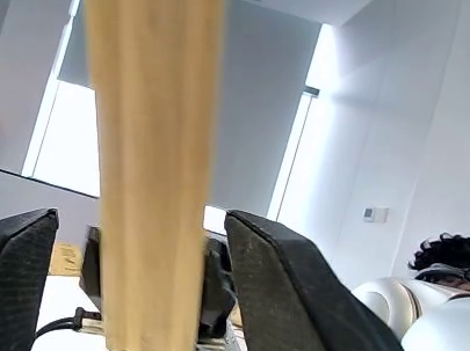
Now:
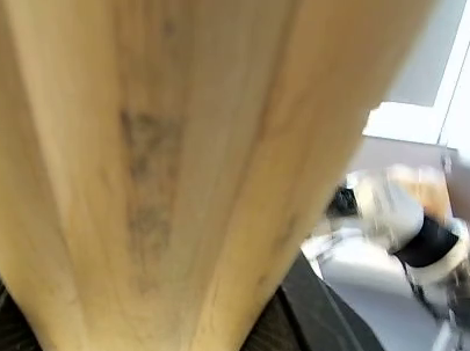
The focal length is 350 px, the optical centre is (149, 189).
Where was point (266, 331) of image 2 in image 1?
on the gripper
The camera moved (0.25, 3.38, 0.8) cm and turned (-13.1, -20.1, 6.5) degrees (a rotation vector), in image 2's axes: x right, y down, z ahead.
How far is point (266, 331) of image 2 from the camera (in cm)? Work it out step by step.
Same point in image 1: it moves with the camera, so can't triangulate
Depth by eye: about 6.4 cm
